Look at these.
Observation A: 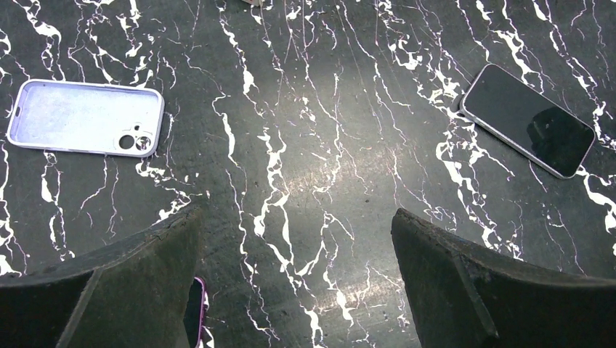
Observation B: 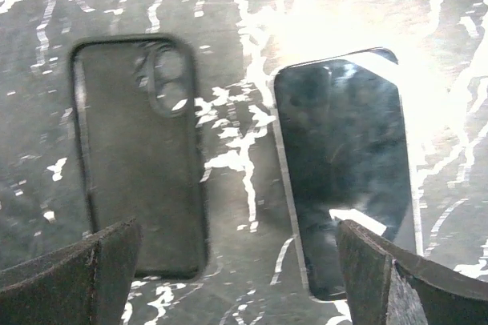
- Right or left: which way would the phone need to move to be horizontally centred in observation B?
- Right
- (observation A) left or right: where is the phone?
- Right
